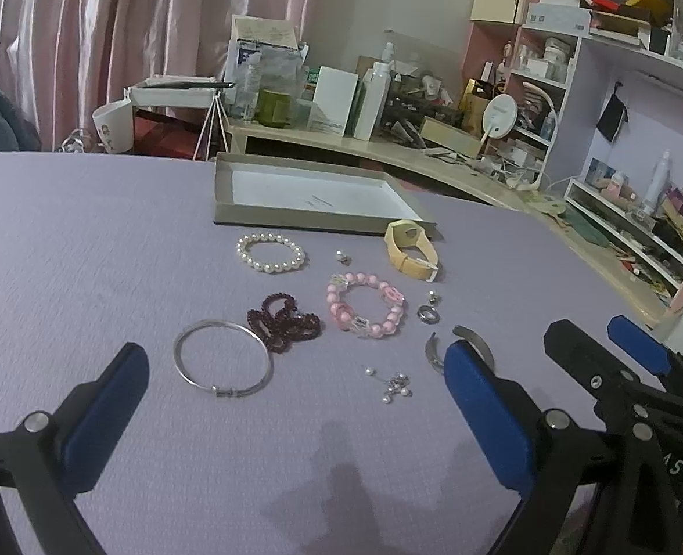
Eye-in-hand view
Taking depth into account, what's the distance between the spot at <357, 32> and the spot at <83, 38>?
(A) 95.0 cm (B) 189.6 cm (C) 134.2 cm (D) 67.3 cm
(A)
Can you tell how far the spot at <345, 337> is from the camera?
(A) 63.0 cm (B) 29.4 cm
(B)
How far is it from the spot at <479, 369> over to the spot at <165, 93>?
(A) 82.4 cm (B) 28.5 cm (C) 48.5 cm
(A)
